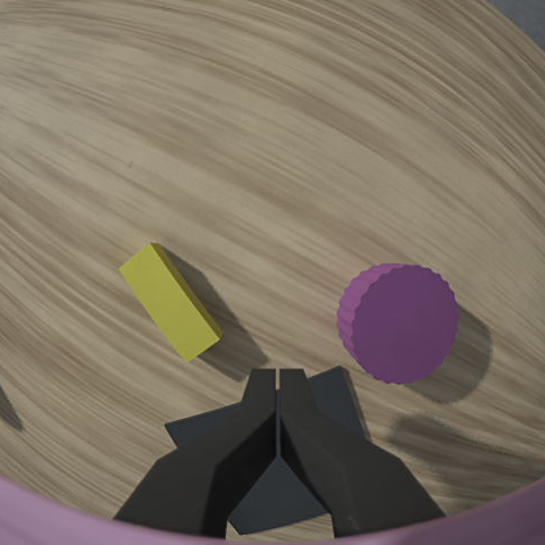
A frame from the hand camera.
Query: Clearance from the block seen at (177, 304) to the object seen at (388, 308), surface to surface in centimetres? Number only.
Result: 4.8
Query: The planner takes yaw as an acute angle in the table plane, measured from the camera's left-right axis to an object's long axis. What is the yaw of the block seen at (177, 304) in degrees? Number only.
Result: 54
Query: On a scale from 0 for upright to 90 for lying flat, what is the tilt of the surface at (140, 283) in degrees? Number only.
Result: 90
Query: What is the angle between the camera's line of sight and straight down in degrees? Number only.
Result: 3
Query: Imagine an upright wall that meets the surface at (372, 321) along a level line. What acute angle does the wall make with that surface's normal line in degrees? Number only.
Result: 0
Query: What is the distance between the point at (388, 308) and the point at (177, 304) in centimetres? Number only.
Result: 7.9
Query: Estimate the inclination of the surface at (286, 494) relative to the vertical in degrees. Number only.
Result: 90
